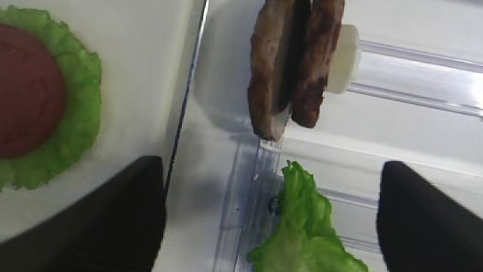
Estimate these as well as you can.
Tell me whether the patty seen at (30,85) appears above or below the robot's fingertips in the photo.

above

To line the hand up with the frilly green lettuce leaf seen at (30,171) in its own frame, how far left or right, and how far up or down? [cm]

left 15, down 8

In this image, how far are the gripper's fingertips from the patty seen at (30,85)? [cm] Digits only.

21

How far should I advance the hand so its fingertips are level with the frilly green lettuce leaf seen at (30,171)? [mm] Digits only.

132

